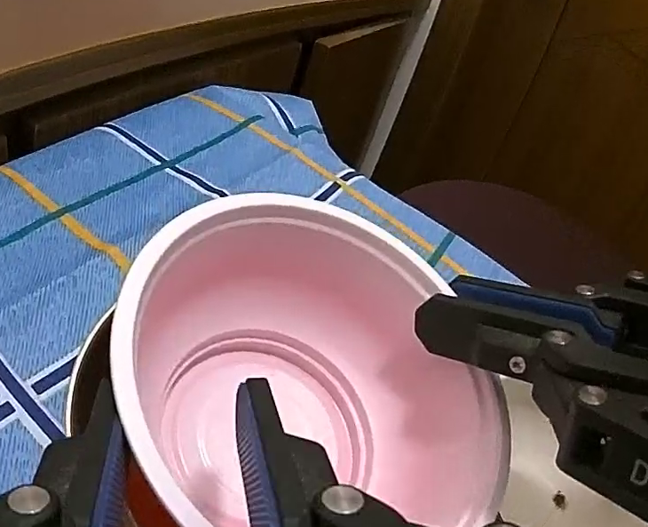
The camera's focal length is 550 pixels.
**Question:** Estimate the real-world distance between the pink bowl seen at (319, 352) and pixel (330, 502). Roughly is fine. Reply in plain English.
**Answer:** The distance separating the pink bowl seen at (319, 352) and pixel (330, 502) is roughly 10 cm.

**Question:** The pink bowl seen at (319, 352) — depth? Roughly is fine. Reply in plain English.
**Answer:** The distance between the lens and the pink bowl seen at (319, 352) is 18 cm.

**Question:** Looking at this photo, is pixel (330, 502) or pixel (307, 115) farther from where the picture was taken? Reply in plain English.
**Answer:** Given pixel (330, 502) and pixel (307, 115), the farther one from the lens is pixel (307, 115).

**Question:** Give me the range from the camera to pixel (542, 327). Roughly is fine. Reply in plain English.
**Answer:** The photo places pixel (542, 327) at a depth of 14 cm.

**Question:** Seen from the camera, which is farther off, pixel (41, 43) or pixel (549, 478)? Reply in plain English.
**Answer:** Comparing pixel (549, 478) and pixel (41, 43), the more distant object is pixel (41, 43).

